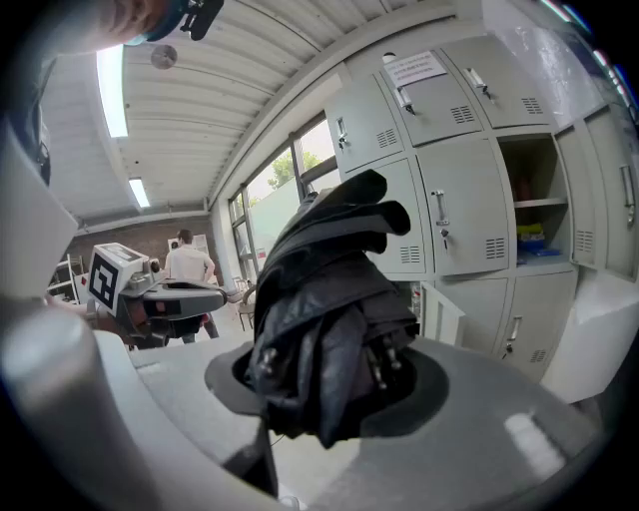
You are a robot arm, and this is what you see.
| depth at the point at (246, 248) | 3.29 metres. |
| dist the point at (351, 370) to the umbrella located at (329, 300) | 0.04 metres. |
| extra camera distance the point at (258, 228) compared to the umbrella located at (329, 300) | 2.73 metres. |
